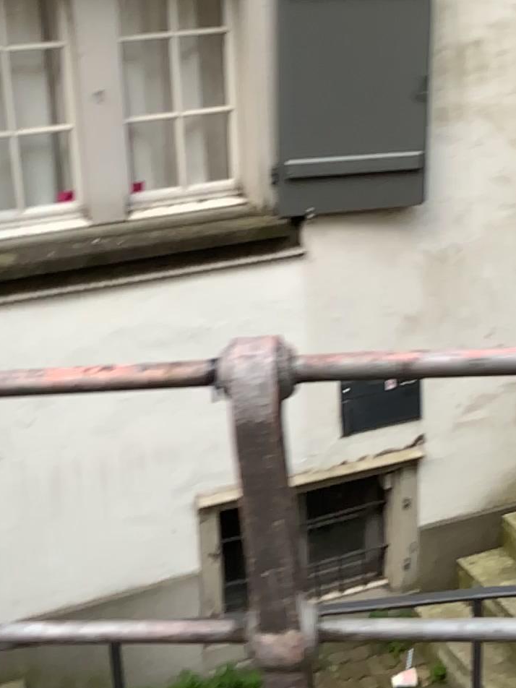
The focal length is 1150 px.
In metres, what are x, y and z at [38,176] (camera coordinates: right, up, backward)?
(-0.92, 0.70, -4.81)

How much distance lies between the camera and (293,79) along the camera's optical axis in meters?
4.75

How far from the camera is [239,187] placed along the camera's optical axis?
4941 millimetres

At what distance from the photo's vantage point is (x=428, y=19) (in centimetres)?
487

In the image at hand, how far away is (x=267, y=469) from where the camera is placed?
1206mm

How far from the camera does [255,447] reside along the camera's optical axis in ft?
3.95

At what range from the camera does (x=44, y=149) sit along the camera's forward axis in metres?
4.78

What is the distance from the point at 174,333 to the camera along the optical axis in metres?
4.96

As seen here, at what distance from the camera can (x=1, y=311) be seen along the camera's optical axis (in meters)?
4.69

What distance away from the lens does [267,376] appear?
1.20 metres

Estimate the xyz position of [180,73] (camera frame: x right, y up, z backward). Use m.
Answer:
(-0.33, 1.15, -4.81)
